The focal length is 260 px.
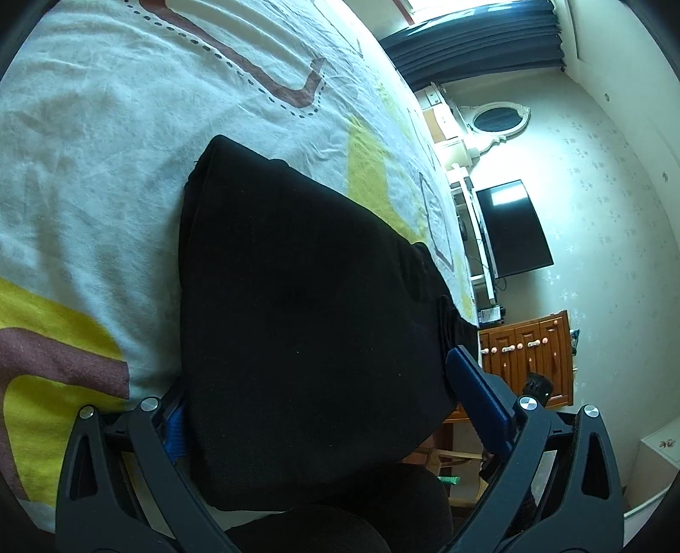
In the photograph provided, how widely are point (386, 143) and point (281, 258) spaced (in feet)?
1.211

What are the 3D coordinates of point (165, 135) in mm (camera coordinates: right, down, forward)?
(-78, -62, 86)

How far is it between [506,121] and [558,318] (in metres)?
2.319

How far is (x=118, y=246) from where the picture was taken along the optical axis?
6.5cm

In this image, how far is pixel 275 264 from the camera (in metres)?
0.105

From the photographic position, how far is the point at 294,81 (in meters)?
0.193

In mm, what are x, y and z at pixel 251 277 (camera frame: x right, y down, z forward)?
(-34, 1, 95)

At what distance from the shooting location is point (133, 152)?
2.84 inches

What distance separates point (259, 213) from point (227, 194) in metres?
0.016

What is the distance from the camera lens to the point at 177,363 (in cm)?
7.6

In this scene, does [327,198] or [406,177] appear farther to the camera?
[406,177]

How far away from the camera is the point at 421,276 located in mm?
293

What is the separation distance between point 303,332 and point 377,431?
8.8cm

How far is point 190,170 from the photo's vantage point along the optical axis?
96 millimetres

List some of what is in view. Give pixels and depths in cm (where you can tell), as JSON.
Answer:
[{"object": "dark TV", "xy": [514, 229], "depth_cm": 176.6}, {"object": "white mirror", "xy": [497, 119]}, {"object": "wooden cabinet", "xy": [531, 357], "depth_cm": 131.9}, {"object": "pants", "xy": [297, 306], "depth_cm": 11.4}]

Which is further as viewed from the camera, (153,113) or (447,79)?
(447,79)

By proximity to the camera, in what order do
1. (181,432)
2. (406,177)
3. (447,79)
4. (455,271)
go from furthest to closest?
(447,79) → (455,271) → (406,177) → (181,432)

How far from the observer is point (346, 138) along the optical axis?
0.819ft
